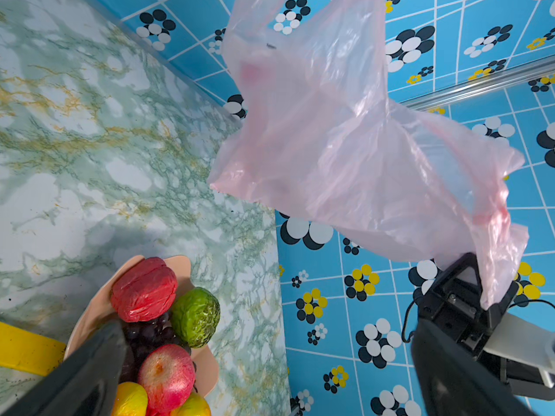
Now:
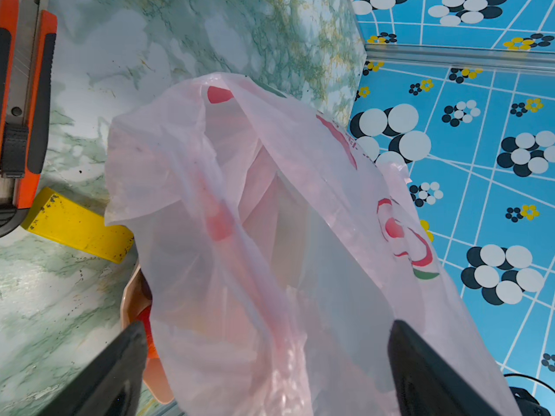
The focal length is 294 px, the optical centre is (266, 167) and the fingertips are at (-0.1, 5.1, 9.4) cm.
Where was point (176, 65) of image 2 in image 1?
[86, 200]
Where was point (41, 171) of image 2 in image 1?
out of view
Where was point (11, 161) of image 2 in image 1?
out of view
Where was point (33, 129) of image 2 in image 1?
out of view
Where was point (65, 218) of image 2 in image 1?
out of view
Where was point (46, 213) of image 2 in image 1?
out of view
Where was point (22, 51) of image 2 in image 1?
out of view
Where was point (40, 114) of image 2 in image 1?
out of view
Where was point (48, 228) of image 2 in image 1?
out of view
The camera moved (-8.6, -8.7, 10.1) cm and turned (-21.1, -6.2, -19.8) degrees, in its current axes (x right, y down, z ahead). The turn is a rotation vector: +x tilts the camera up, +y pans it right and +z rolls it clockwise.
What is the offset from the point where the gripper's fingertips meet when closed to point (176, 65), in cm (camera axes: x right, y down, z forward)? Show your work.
Match in image 1: (86, 200)
Lens distortion: small
With the camera's turn undone = (86, 200) rotated by (21.1, 6.2, 19.8) degrees = (135, 34)
Parallax in x = 135 - 176 = -41 px
Pixels from centre = 135 - 266 = -131 px
Depth = (focal length * move right - pixels from centre * move ahead) / parallax = (294 * (-8.6) - (-131) * 10.1) / (-41) = (-2528.4 - (-1323.1)) / (-41) = -1205.3 / (-41) = 29.4 cm
Right of the camera ~ -9.1 cm
Down from the camera ~ -9.6 cm
Offset = (right, down, depth) - fingertips = (-9.1, -9.6, 29.4) - (-0.1, 5.1, 9.4) = (-9.0, -14.7, 20.0) cm
Is that point where the fingertips would close? no
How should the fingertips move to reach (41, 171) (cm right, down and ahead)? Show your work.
Match in image 1: out of view, so can't triangulate
Estimated depth ~ 20.3 cm
Right of the camera = (x - centre x) * depth / focal length = (41 - 266) * 20.3 / 294 = -15.5 cm
Down from the camera = (y - centre y) * depth / focal length = (171 - 167) * 20.3 / 294 = 0.3 cm
Offset = (right, down, depth) - fingertips = (-15.5, 0.3, 20.3) - (-0.1, 5.1, 9.4) = (-15.4, -4.8, 10.9) cm
Is that point where the fingertips would close? no
